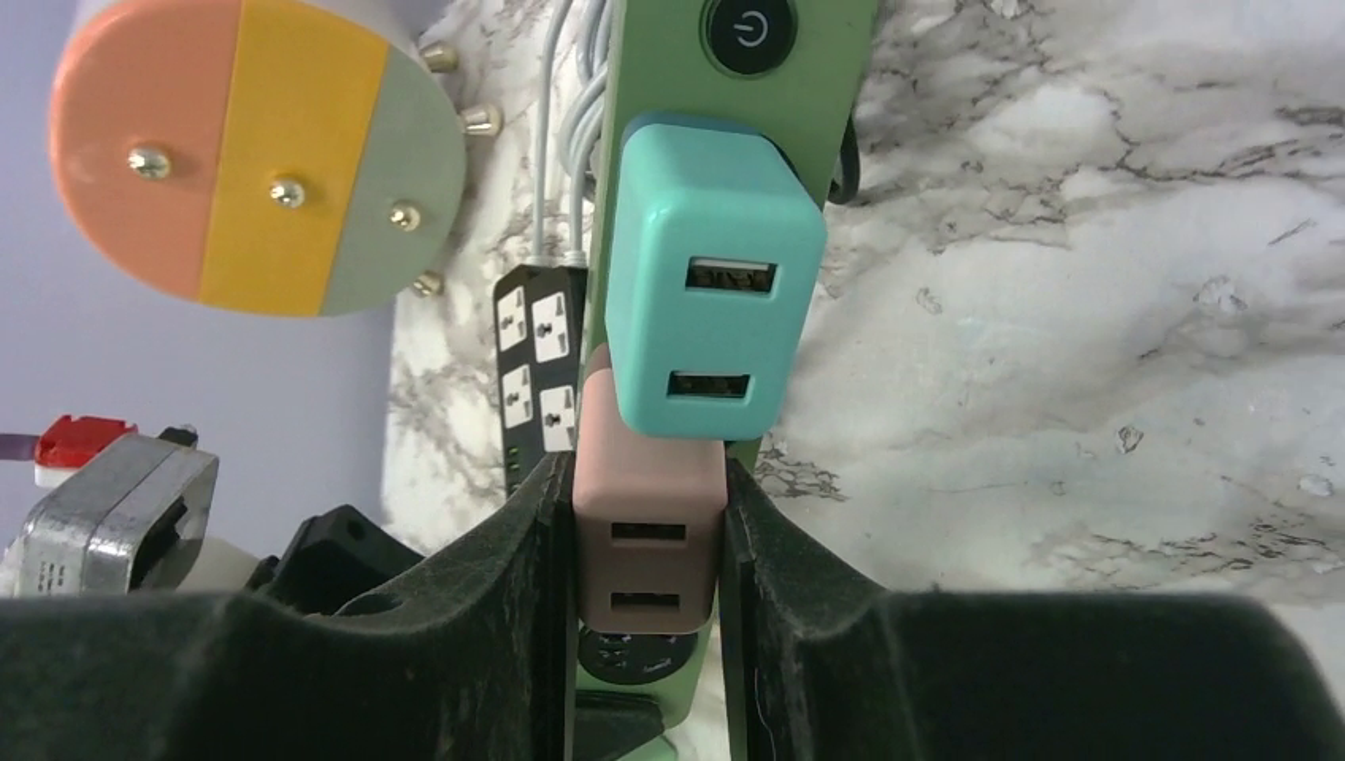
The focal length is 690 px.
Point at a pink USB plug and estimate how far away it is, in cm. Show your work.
Location: (651, 482)
Endpoints: (573, 496), (722, 510)
Size in pixels = √((722 − 573)² + (510 − 496)²) = 150 px
Physical size ≈ 2.5 cm
Distance = focal length × physical size ÷ size in pixels = 690 × 2.5 ÷ 150 = 11.5 cm
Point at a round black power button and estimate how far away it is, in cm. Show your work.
Location: (758, 51)
Endpoints: (708, 38), (793, 38)
Size in pixels = 793 − 708 = 85 px
Physical size ≈ 1.4 cm
Distance = focal length × physical size ÷ size in pixels = 690 × 1.4 ÷ 85 = 11.4 cm
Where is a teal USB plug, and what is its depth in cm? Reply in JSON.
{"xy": [716, 225], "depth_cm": 9.3}
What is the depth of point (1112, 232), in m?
0.204
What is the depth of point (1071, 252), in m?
0.213
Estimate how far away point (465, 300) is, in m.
0.557
